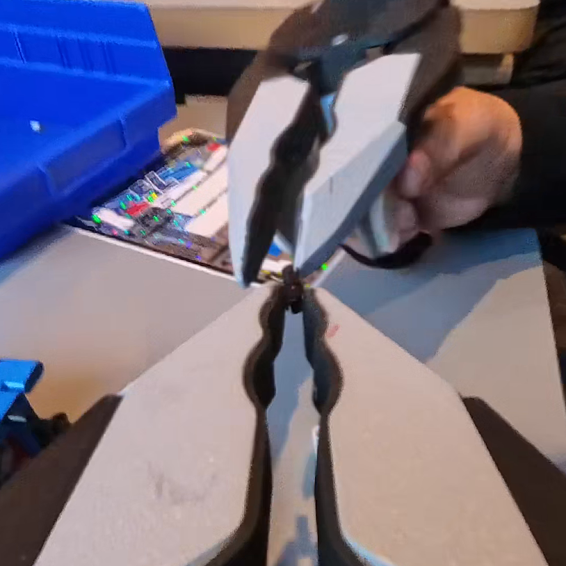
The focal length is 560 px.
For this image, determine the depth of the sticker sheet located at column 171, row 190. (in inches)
16.7 in
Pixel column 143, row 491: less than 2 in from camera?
Nope
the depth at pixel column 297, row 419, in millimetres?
249 mm
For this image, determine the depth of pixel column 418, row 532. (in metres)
0.069 m
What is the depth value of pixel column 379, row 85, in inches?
8.2 in
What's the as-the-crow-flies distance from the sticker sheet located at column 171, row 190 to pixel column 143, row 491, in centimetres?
36.7 cm
